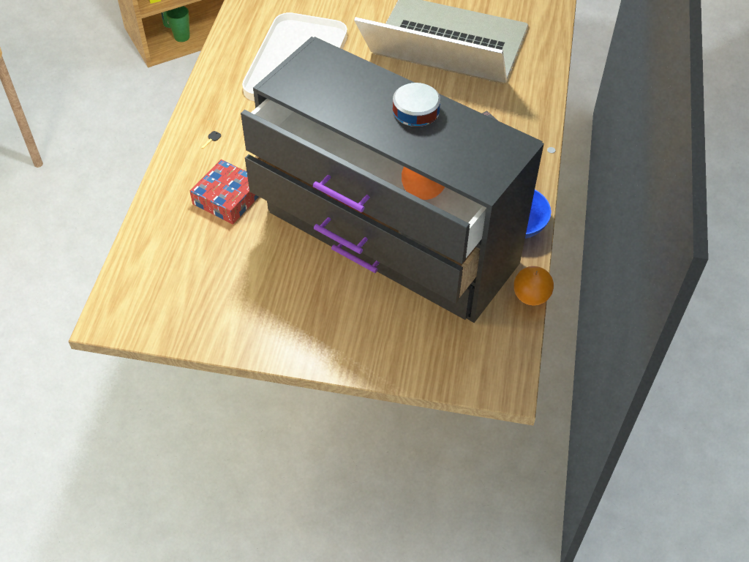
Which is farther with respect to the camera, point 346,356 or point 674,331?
point 346,356

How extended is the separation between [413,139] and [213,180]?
53.5cm

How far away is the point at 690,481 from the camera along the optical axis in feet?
7.836

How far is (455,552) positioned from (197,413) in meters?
0.748

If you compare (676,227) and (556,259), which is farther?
(556,259)

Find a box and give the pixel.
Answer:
[224,192]

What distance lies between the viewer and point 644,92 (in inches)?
80.59

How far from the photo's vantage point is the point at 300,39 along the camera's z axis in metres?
2.395

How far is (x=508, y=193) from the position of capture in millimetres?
1660

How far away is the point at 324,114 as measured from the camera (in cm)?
174.3

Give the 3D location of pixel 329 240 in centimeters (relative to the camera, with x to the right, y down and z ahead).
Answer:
(-9.2, -8.3, 196.8)

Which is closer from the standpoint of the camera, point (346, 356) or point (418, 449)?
point (346, 356)

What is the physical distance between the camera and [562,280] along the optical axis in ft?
9.077

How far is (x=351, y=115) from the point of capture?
174.1cm

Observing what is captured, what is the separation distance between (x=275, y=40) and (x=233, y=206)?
23.21 inches

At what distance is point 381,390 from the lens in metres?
1.788

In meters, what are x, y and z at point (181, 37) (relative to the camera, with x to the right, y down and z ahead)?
(-0.670, -0.846, 3.359)

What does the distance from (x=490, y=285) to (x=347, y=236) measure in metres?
0.288
